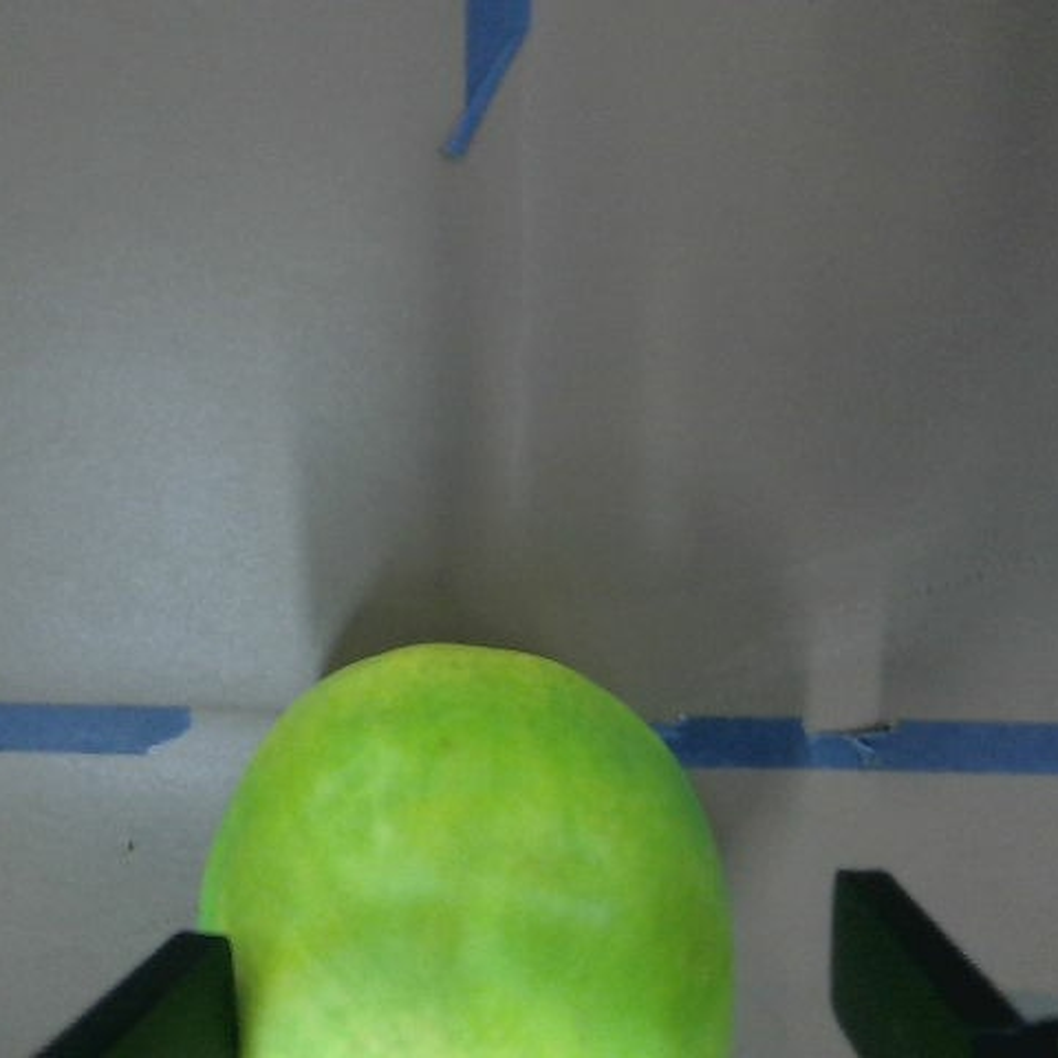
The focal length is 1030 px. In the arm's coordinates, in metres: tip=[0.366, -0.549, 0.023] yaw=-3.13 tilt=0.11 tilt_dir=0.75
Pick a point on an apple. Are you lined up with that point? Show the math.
Apple: pixel (468, 862)
Going straight down, the gripper lands at: (515, 816)
Error right in the picture ~ -0.006 m
Error up in the picture ~ 0.024 m (measured parallel to the ground, though from here the point appears below the landing spot)
Picture right, in the arm's axes = (cos(yaw), sin(yaw)) = (cos(-3.13), sin(-3.13)) = (-1.000, -0.012)
Picture up, in the arm's axes = (-sin(yaw), cos(yaw)) = (0.012, -1.000)
Move = error right * picture right + error up * picture up = -0.006 * (-1.000, -0.012) + 0.024 * (0.012, -1.000) = (0.006, -0.024) m
New position = tip + move = (0.366, -0.549) + (0.006, -0.024) = (0.372, -0.573) m
Distance to move = sqrt(0.006**2 + (-0.024)**2) = 0.025 m
Lined up (within 0.02 m)? 0.025 >= 0.02, so no
